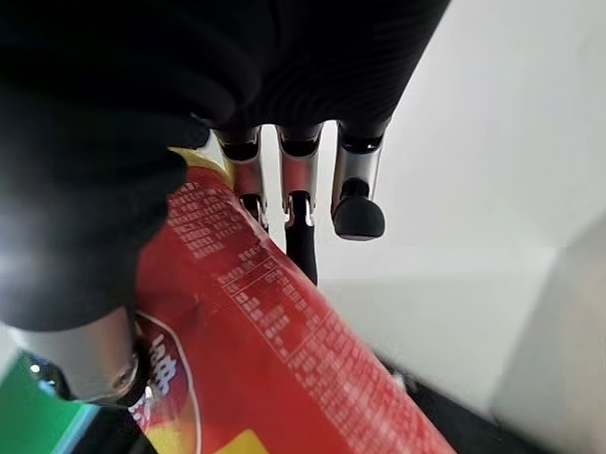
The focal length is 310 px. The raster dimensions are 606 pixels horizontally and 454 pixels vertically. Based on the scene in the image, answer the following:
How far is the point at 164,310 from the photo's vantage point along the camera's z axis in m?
0.083

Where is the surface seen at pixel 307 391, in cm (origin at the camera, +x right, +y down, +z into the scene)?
(0.1, 4.3, 7.9)

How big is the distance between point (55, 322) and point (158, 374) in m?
0.031

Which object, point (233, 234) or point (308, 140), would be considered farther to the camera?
point (308, 140)

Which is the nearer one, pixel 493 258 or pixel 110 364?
pixel 110 364

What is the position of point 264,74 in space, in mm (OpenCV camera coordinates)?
(-8, -30, 64)

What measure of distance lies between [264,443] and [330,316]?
4.1 centimetres

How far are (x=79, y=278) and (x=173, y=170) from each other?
0.086ft

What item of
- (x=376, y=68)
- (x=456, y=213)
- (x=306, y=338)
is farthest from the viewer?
(x=456, y=213)

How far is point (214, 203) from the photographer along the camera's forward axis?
4.24 inches

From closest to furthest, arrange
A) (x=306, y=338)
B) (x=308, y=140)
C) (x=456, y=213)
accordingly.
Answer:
(x=306, y=338), (x=308, y=140), (x=456, y=213)

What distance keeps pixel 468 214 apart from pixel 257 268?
0.749 metres

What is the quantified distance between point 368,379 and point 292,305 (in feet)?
0.103

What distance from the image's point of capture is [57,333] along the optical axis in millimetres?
58

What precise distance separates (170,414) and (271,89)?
3.24 inches

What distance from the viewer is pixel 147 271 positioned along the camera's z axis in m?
0.086

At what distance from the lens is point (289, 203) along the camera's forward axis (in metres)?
0.149

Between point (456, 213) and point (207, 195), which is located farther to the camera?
point (456, 213)

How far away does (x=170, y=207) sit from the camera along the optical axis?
9.8 cm

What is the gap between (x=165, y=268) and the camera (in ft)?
0.286

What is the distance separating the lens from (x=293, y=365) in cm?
8.2

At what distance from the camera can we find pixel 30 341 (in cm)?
5.9

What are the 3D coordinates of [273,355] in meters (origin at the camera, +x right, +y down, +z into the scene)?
(-0.008, 0.034, 0.081)
